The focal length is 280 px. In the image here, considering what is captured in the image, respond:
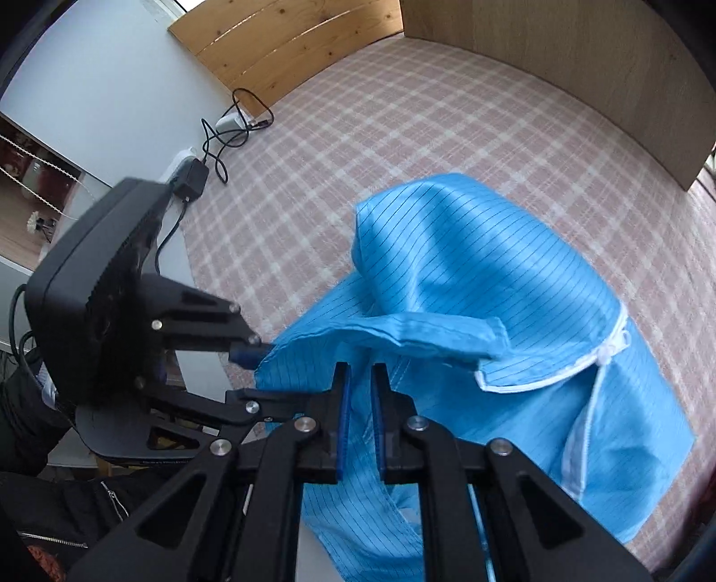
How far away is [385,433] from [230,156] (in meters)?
0.50

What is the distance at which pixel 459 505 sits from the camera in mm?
46

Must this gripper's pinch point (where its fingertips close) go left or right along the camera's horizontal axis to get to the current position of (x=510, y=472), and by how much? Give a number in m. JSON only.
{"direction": "right", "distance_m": 0.041}

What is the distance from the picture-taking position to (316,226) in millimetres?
275

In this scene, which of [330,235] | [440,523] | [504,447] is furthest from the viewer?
[330,235]

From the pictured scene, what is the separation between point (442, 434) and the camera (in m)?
0.07

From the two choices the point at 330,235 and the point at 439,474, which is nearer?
the point at 439,474

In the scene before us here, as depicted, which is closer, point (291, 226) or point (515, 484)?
point (515, 484)

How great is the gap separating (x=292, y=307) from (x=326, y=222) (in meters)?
0.09

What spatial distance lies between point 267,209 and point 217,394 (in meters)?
0.22

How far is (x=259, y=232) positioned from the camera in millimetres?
306

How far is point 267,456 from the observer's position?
6.3cm

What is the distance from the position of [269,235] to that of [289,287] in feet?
0.26

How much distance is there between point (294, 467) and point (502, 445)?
6.0cm

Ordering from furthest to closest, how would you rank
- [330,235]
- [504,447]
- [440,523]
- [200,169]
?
[200,169] > [330,235] > [504,447] > [440,523]

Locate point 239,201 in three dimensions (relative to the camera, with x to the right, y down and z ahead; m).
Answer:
(-0.164, -0.140, 0.345)

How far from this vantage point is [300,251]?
273 millimetres

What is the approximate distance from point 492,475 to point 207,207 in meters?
0.47

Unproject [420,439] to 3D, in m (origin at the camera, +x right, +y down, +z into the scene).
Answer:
(0.019, 0.040, 0.071)

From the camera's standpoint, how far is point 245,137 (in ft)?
1.34

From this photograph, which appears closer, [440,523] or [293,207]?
[440,523]

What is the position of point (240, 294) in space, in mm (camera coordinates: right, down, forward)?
(-129, -7, 286)

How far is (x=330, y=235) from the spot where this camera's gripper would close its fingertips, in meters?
0.17

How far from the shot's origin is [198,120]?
15.79 inches

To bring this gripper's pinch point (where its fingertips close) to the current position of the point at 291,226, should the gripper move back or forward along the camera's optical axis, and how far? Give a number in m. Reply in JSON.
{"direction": "forward", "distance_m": 0.160}

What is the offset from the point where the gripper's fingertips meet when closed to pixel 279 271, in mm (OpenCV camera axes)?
(-80, -67, 146)

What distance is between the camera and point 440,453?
2.54 inches
